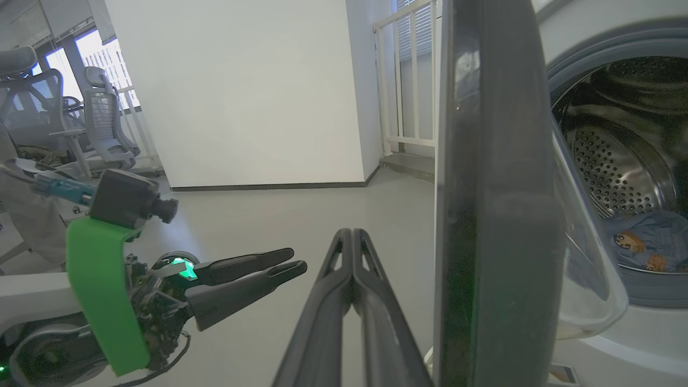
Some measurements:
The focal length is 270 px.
I need to know which of point column 409, row 209 and point column 285, row 160 is farther from the camera. Reply in plain English.
Point column 285, row 160 is the more distant one.
I need to know which of point column 391, row 256 and point column 315, row 16 is farther from the camera. Reply in plain English.
Point column 315, row 16 is the more distant one.
If I'm looking through this camera, how far away is point column 190, row 64? Reply in plain English.
1.59 meters, roughly.
What's the depth of point column 149, row 47 in this frame? Reply in plain English.
It's 1.61 meters away.
Given 3.2 meters, is point column 216, row 148 nearer the camera than that? Answer yes or no.
Yes
